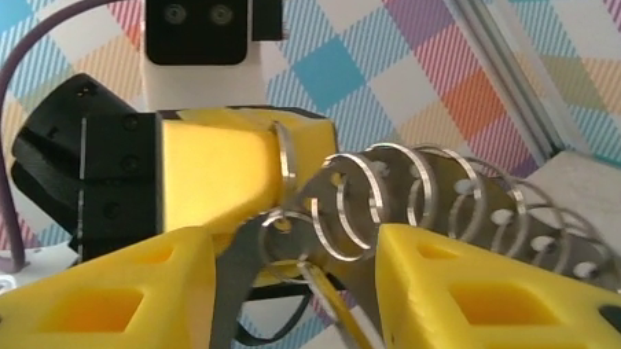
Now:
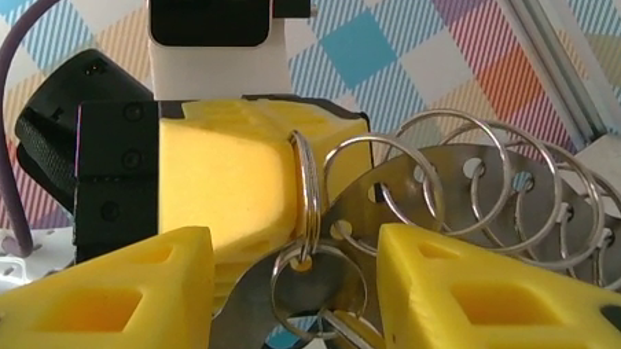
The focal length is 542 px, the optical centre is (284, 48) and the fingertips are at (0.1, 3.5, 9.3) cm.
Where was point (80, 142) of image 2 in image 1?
[85, 149]
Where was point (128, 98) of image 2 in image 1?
[123, 112]
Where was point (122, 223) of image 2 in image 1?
[123, 220]
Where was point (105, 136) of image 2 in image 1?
[104, 145]
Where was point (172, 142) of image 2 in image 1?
[174, 137]
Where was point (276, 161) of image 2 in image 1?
[262, 148]
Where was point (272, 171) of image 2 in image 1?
[259, 158]
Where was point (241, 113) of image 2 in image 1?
[228, 115]
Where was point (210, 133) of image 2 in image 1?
[207, 128]
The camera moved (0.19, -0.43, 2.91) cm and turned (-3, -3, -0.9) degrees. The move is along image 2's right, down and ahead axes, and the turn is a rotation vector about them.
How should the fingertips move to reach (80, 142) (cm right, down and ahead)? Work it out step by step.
Same point in image 1: (85, 149)
Lens distortion: small
Without the rotation = (85, 149) rotated by (3, 3, 0.9) degrees = (117, 116)
Disparity in x = 117 − 80 = 37 px
Pixels from centre = 117 − 284 = -167 px
Depth = (focal length × move right − pixels from centre × move ahead) / disparity = (542 × 0.19 − (-167) × 2.91) / 37 = (102.98 − (-485.97)) / 37 = 588.95 / 37 = 15.9 cm
Right of the camera = (x − centre x) × depth / focal length = (80 − 284) × 15.9 / 542 = -6.0 cm
Down from the camera = (y − centre y) × depth / focal length = (142 − 48) × 15.9 / 542 = 2.8 cm
Offset = (right, down, depth) − fingertips = (-6.0, 2.8, 15.9) − (0.1, 3.5, 9.3) = (-6.1, -0.7, 6.6) cm
Between the fingers? no
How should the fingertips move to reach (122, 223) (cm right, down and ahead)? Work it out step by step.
Same point in image 1: (123, 220)
Lens distortion: small
Without the rotation = (123, 220) rotated by (3, 3, 0.9) degrees = (153, 185)
Disparity in y = 185 − 223 = -38 px
Pixels from centre = 185 − 48 = 137 px
Depth = (focal length × move down − pixels from centre × move ahead) / disparity = (542 × (-0.43) − 137 × 2.91) / (-38) = (-233.06 − 398.67) / (-38) = -631.73 / (-38) = 16.6 cm
Right of the camera = (x − centre x) × depth / focal length = (122 − 284) × 16.6 / 542 = -5.0 cm
Down from the camera = (y − centre y) × depth / focal length = (223 − 48) × 16.6 / 542 = 5.4 cm
Offset = (right, down, depth) − fingertips = (-5.0, 5.4, 16.6) − (0.1, 3.5, 9.3) = (-5.1, 1.9, 7.3) cm
Between the fingers? no
